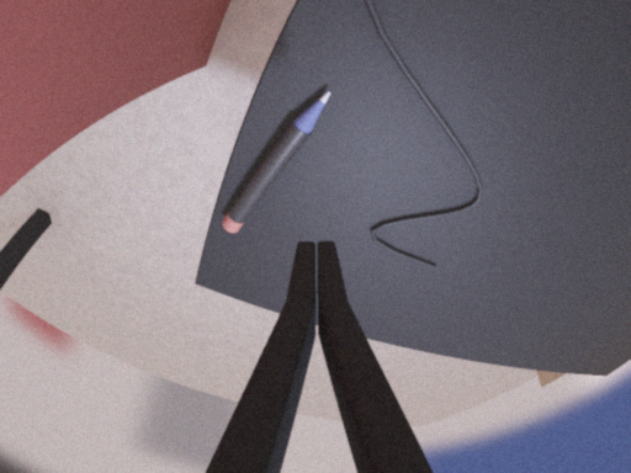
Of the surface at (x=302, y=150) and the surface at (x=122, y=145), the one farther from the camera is the surface at (x=122, y=145).
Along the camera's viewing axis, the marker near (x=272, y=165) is 0.202 meters out.
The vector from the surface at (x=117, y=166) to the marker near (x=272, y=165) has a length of 1.477 meters.
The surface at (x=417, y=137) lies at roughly 0.197 meters from the camera.
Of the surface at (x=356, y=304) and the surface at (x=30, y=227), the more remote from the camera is the surface at (x=30, y=227).
